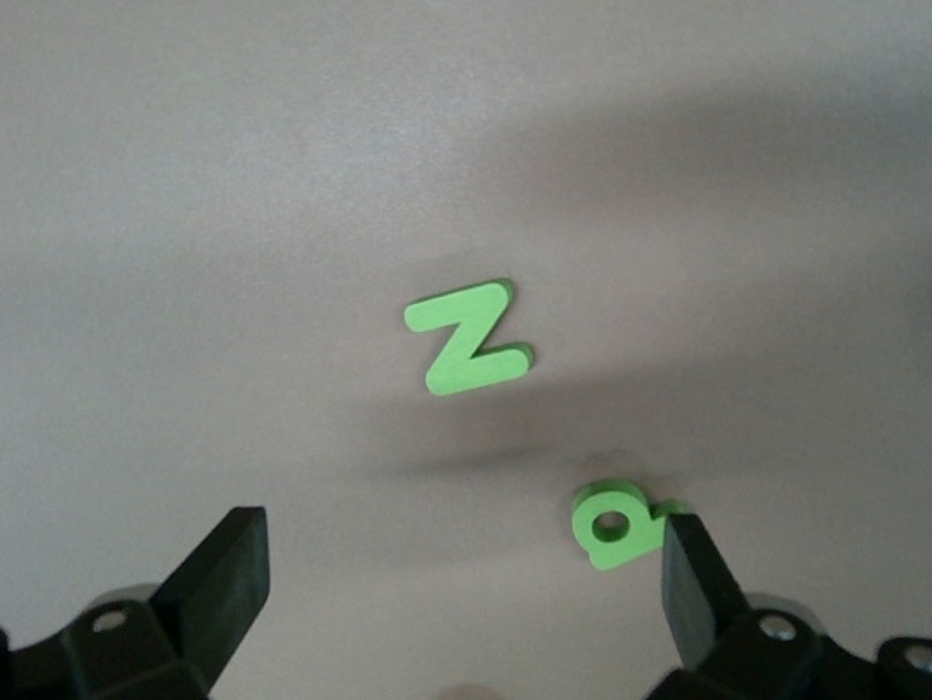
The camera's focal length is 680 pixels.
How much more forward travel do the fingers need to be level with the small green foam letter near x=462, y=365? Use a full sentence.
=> Along the tool axis, the small green foam letter near x=462, y=365 sits beyond the tool tip by 39 mm.
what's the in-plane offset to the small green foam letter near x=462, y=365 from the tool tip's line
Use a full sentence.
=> Before approaching the small green foam letter near x=462, y=365, the arm must first move 3 mm left and 37 mm up.
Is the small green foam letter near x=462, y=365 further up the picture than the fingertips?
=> Yes.
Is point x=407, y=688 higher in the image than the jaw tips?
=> No.
